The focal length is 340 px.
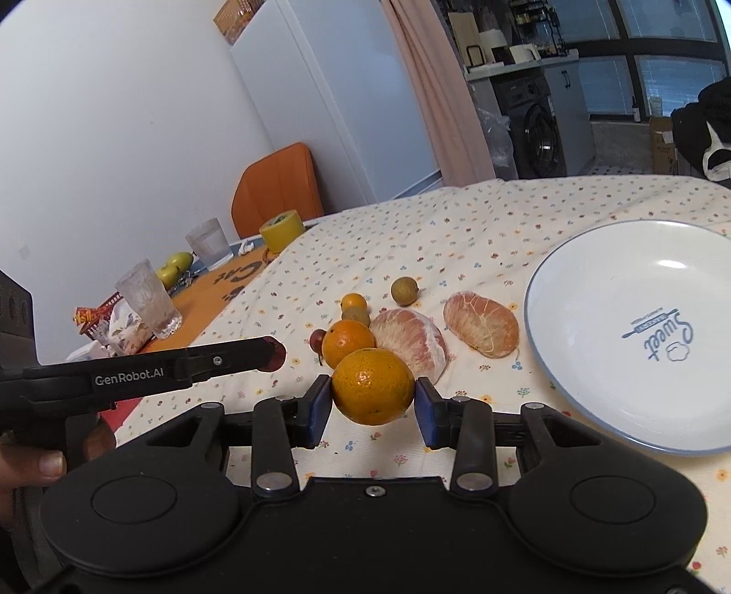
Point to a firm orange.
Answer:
(373, 386)

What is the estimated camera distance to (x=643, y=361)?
0.164 metres

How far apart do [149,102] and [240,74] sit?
0.415 meters

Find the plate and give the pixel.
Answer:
(571,379)

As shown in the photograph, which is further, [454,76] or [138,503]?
[454,76]

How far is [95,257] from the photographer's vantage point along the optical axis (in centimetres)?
97.6

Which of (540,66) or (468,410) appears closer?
(468,410)

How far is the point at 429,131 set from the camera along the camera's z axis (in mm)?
1128

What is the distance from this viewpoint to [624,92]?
5.388 feet

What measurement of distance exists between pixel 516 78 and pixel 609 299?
1.688 metres

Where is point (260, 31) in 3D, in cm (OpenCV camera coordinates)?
(-40.5, -94.9, 85.8)

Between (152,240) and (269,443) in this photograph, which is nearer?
(269,443)

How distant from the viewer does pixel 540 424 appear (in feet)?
0.257

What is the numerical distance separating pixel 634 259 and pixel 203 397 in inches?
16.76

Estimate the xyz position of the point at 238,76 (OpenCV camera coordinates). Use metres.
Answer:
(-0.592, -0.973, 1.146)

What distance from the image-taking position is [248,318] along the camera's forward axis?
1.284 ft

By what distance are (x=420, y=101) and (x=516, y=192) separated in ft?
2.804

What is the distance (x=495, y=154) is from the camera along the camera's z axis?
1.359 m

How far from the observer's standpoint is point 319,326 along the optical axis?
34.4 centimetres
